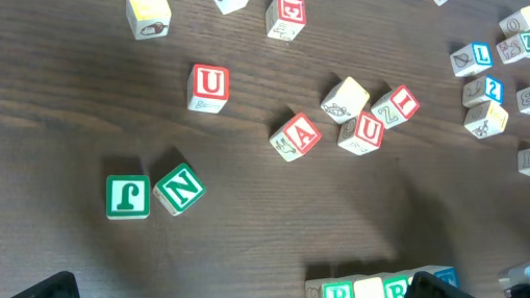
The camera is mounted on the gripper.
Would a rule saying the gripper must be to the right of the yellow block at [152, 9], in the camera's view, be satisfied?
1. yes
2. no
1
From the wrist camera's view, if the gripper slides left, is it moving away from or toward the green block at [127, 188]?
1. toward
2. away from
1
If this photo were mirrored left-to-right, would the green block at [127, 188] then appear to the left of the red-lettered cube at [208, 84]?
1. no
2. yes
1
